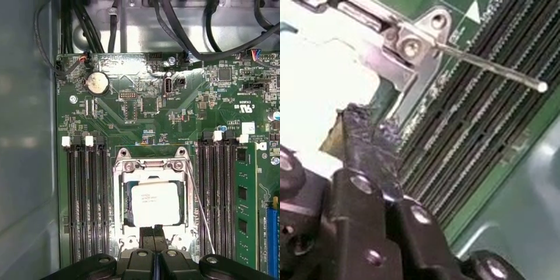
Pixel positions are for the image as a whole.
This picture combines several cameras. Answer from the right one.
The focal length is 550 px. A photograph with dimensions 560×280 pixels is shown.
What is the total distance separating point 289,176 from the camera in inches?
4.23

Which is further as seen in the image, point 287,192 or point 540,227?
point 540,227

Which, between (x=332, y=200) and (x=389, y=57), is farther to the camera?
(x=389, y=57)

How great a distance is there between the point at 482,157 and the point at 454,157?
0.037 ft

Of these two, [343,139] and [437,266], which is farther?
[343,139]

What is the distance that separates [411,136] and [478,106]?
2.9 centimetres

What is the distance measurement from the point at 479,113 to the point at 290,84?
7.6 centimetres

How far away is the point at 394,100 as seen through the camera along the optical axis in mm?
216

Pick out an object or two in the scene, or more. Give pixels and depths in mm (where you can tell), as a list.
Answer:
- cpu (301,81): 202 mm
- lever rod (496,69)

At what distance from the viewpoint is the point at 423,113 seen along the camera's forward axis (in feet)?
0.731

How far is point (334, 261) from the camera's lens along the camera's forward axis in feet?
0.285

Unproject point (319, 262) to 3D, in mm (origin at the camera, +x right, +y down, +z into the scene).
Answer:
(-18, 22, 95)

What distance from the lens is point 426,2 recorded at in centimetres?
20.6

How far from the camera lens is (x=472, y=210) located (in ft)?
0.804

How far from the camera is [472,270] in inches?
4.80

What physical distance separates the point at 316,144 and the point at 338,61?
0.035 meters

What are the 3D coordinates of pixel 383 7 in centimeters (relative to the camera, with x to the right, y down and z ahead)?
(-1.4, -4.8, 20.4)

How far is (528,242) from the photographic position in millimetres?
213
